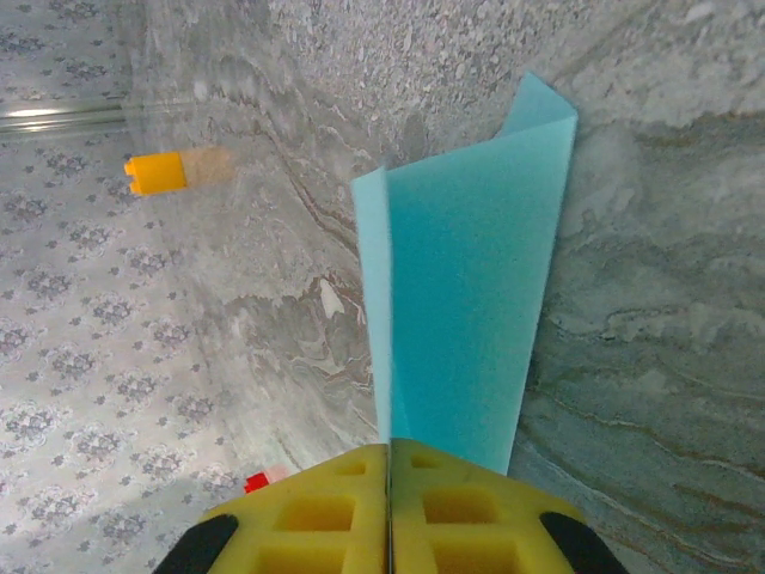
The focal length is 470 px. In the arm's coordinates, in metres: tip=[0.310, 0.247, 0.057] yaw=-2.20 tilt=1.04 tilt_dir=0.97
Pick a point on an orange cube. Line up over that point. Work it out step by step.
Orange cube: at (157, 172)
Where the gripper would land: (533, 394)
Offset right in the picture ≈ -0.386 m
Offset up in the picture ≈ -0.015 m (measured parallel to the ground, though from here the point appears above the landing spot)
Picture right, in the arm's axes = (cos(yaw), sin(yaw)) = (cos(-2.20), sin(-2.20)) = (-0.589, -0.808)
Picture up, in the arm's axes = (-sin(yaw), cos(yaw)) = (0.808, -0.589)
Move = offset right × picture right + offset up × picture up = -0.386 × (-0.589, -0.808) + (-0.015) × (0.808, -0.589) = (0.215, 0.321) m
New position = tip + move = (0.310, 0.247) + (0.215, 0.321) = (0.525, 0.568) m
Length of the move = √(0.215² + 0.321²) = 0.386 m
Lined up before moving (within 0.02 m)? 0.386 ≥ 0.02, so no
